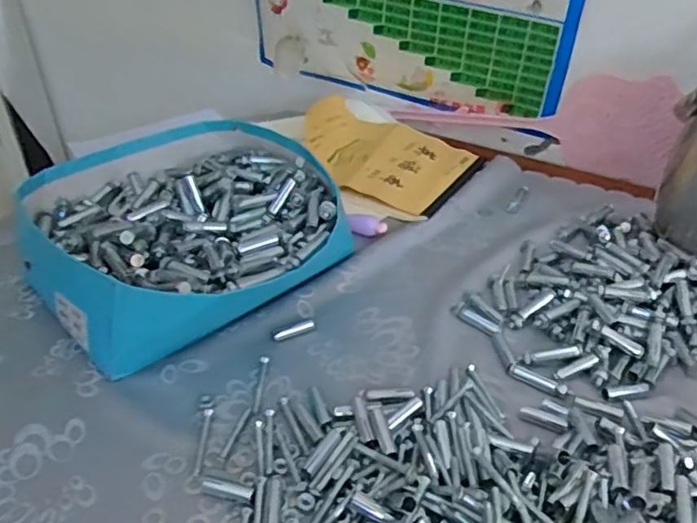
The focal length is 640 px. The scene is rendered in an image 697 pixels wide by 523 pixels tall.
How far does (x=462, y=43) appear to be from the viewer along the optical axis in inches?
33.74

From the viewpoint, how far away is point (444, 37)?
86.5 centimetres

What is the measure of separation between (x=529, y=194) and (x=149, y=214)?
447mm

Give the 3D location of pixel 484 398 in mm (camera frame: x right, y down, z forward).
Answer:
(114, 114, 532)

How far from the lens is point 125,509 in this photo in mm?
452

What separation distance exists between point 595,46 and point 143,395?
25.68 inches

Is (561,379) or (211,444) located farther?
(561,379)

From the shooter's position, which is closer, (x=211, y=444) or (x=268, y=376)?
(x=211, y=444)

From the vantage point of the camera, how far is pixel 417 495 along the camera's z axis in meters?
0.442

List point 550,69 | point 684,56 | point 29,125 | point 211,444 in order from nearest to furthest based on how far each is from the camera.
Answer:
point 211,444 < point 684,56 < point 550,69 < point 29,125

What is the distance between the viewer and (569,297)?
61.5 centimetres

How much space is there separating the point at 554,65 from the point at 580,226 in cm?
22.4

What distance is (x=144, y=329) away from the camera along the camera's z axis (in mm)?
524

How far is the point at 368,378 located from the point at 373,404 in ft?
0.146

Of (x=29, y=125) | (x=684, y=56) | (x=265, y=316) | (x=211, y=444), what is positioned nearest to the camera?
(x=211, y=444)

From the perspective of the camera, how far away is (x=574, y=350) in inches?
22.25

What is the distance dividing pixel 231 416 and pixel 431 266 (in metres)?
0.264

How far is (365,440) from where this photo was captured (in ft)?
1.599

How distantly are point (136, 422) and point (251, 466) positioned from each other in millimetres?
103

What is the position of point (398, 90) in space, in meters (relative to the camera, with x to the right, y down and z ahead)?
(0.074, -0.253, 0.947)

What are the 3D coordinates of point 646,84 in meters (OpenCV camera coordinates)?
(0.367, -0.217, 0.777)

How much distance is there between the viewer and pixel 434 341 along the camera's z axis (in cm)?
59.0

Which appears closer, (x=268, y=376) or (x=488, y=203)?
(x=268, y=376)
